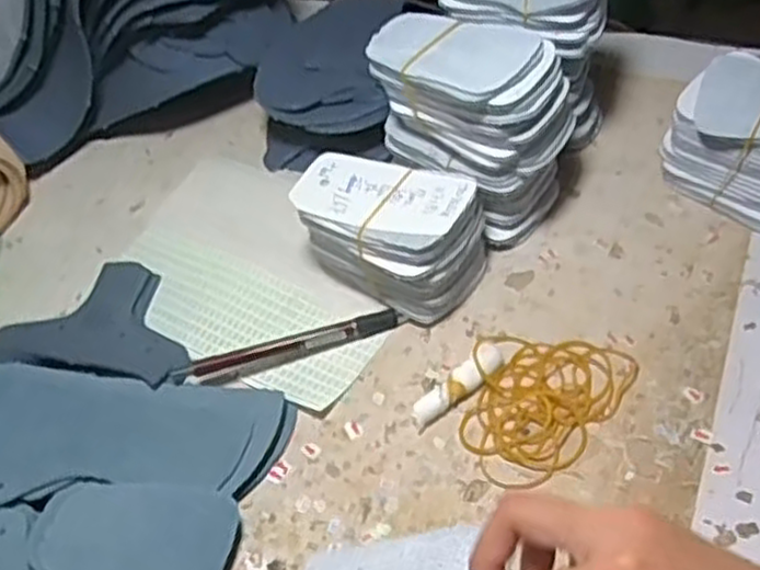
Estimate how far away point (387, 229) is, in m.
0.460
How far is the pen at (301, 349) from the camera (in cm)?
47.6
